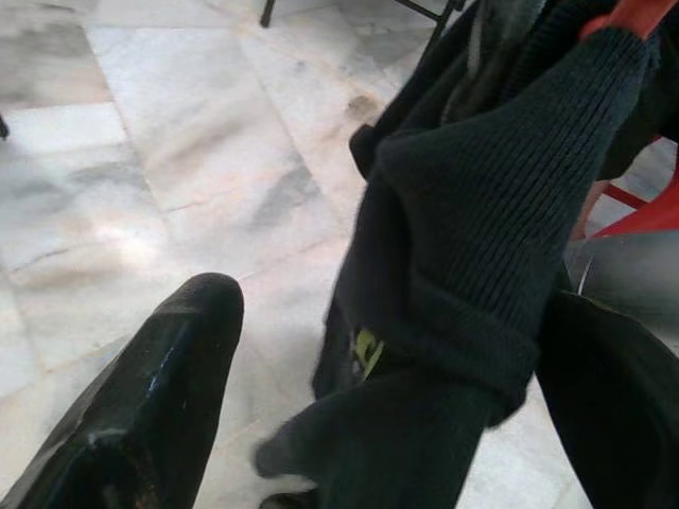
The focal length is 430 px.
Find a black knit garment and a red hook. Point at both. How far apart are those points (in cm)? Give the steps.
Black knit garment: pixel (489, 188), depth ≈ 7.4 cm
Red hook: pixel (630, 20), depth ≈ 7.7 cm
Difference across the image ≈ 4.1 cm
Depth difference = 7.7 − 7.4 = 0.3 cm
Total distance = √(difference across the image² + depth difference²) = √(4.1² + 0.3²) = 4.1 cm
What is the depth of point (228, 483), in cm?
70.6
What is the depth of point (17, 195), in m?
0.833
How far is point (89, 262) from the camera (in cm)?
80.5
